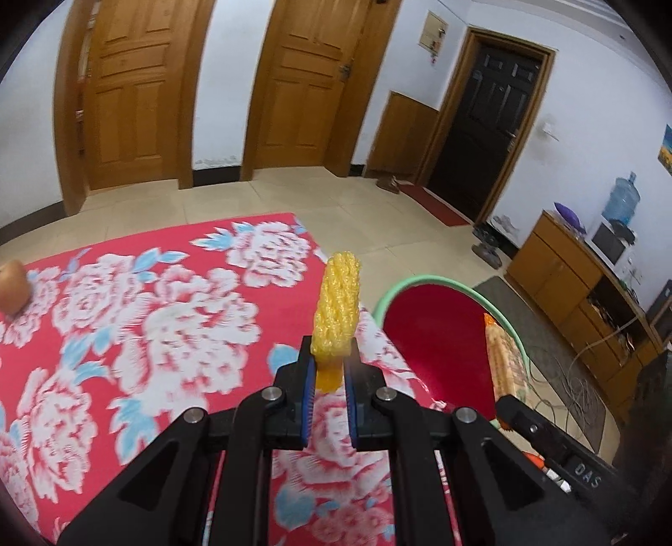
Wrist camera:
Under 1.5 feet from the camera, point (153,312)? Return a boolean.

true

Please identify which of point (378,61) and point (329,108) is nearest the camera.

point (378,61)

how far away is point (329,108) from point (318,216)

about 3.7 feet

